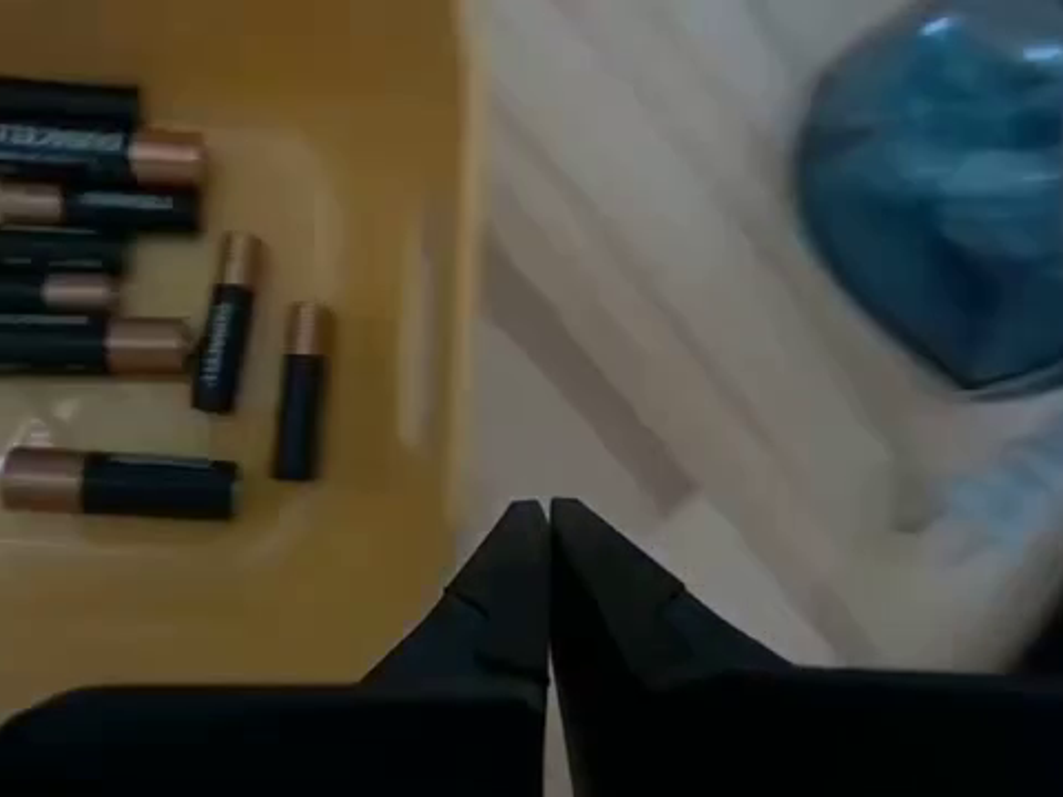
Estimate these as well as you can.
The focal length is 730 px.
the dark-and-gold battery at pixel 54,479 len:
5.1 cm
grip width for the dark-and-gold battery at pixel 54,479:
1.3 cm
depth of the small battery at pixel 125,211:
17.0 cm
